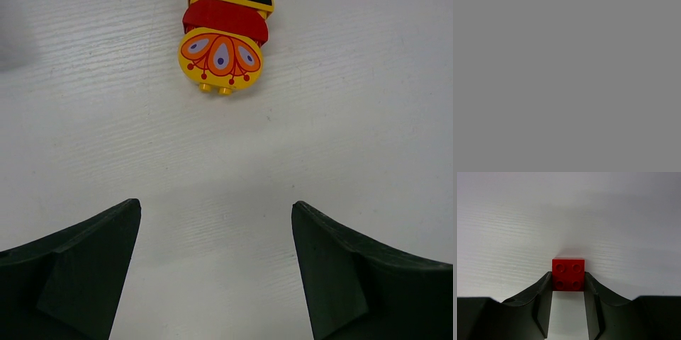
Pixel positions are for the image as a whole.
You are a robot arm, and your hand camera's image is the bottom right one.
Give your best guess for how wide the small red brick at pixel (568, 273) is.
~0.031 m

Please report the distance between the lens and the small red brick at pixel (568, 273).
~0.132 m

